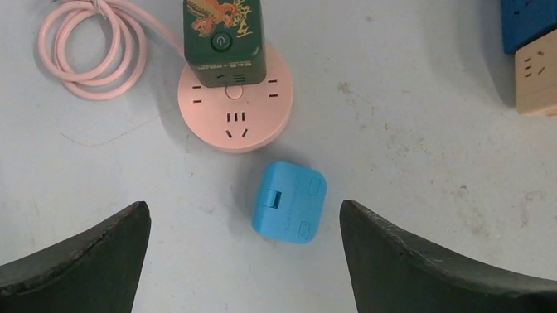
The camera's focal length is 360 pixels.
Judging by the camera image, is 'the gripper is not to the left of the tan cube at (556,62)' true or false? false
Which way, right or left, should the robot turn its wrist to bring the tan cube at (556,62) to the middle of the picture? right
